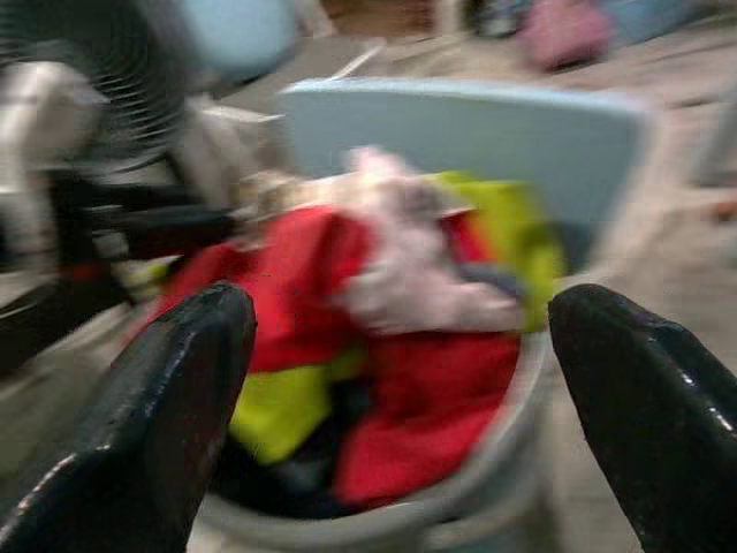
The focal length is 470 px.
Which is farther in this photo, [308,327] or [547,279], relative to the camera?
[547,279]

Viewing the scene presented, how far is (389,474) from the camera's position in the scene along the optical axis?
0.267 m

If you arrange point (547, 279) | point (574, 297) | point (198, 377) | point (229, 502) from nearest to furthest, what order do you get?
point (198, 377)
point (574, 297)
point (229, 502)
point (547, 279)

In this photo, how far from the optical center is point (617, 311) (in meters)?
0.081

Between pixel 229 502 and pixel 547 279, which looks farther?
pixel 547 279

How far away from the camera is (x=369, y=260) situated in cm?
26.5

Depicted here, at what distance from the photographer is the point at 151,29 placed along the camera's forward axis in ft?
1.700

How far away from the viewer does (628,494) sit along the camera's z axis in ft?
0.249

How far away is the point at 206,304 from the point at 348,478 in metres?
0.223

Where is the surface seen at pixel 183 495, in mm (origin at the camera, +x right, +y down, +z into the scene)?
(-27, 33, 69)

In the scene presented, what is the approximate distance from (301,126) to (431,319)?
0.349m

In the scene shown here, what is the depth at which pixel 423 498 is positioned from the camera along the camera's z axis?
263 millimetres

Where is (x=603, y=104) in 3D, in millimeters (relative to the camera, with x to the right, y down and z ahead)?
(194, -139, 383)

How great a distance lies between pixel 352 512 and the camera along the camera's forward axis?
27.7cm

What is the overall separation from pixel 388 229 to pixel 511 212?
12.0 centimetres

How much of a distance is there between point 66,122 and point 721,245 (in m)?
1.237

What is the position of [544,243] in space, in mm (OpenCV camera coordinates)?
(138, -22, 366)

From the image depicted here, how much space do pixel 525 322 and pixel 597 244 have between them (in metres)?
0.197

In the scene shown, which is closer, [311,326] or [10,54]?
[311,326]

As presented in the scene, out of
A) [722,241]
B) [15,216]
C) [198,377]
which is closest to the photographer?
[198,377]

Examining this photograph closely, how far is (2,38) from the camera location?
520 millimetres

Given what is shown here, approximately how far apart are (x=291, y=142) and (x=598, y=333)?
1.731ft

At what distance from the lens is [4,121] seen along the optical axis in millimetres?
226
